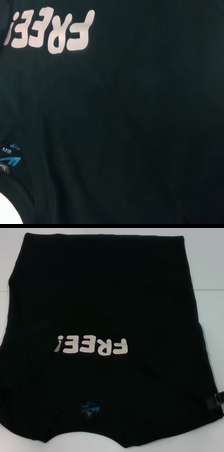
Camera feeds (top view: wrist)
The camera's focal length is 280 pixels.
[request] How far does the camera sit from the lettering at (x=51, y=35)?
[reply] 0.363 m.
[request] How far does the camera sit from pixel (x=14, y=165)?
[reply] 0.348 m.
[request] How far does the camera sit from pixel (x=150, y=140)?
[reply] 0.247 m.
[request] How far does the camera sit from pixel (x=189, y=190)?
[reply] 0.218 m.
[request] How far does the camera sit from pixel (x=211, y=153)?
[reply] 0.213 m.
